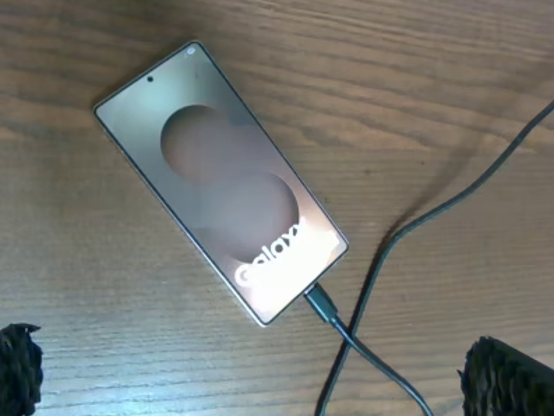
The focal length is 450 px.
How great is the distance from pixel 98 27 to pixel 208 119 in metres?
0.08

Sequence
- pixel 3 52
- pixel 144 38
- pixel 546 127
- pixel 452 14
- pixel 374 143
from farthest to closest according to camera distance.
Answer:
1. pixel 546 127
2. pixel 452 14
3. pixel 374 143
4. pixel 144 38
5. pixel 3 52

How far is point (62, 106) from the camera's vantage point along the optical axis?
0.804ft

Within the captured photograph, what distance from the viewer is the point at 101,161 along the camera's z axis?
0.25m

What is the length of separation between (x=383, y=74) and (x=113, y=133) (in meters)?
0.19

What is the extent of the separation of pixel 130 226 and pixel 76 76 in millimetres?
91

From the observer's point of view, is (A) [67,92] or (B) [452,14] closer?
(A) [67,92]

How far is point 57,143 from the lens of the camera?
0.796 ft

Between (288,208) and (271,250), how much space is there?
0.095 ft

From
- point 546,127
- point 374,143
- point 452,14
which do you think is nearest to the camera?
point 374,143

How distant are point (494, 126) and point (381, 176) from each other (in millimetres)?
115

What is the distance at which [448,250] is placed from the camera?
0.34 meters

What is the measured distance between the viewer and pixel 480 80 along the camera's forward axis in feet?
1.19

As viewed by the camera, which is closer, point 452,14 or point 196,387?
point 196,387

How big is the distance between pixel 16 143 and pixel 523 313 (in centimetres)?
37.3

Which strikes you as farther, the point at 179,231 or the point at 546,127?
the point at 546,127

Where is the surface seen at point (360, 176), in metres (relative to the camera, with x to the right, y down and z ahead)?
(0.057, -0.022, 0.314)

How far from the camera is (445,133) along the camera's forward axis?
13.58 inches

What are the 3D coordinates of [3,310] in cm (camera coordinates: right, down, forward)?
(-14.2, 5.3, 22.7)

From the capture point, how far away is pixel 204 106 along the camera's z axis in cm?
26.7

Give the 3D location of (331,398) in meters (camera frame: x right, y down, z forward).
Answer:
(0.034, 0.123, 0.294)

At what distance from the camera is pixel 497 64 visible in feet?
1.21

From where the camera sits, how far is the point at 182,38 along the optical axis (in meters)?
0.27
